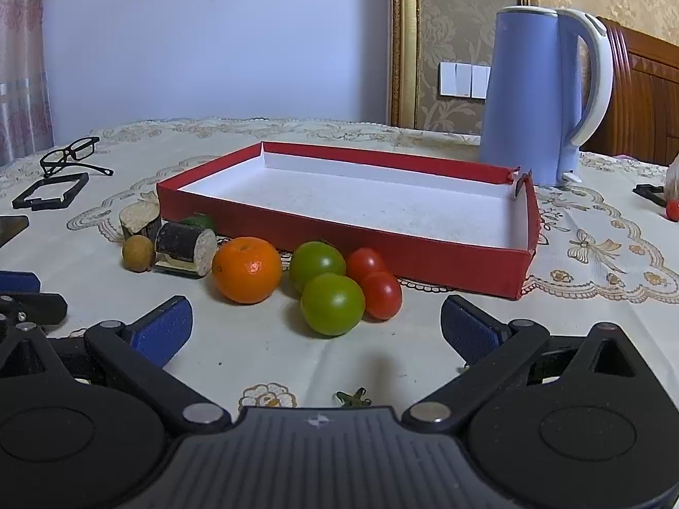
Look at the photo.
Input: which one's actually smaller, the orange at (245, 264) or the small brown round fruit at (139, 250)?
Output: small brown round fruit
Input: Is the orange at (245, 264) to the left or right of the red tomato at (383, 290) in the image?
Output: left
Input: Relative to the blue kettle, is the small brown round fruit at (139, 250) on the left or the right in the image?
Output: left
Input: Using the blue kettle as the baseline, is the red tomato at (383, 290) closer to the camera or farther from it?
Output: closer
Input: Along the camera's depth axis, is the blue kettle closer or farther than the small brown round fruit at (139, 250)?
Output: farther
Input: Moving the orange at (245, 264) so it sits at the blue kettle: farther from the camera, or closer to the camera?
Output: farther
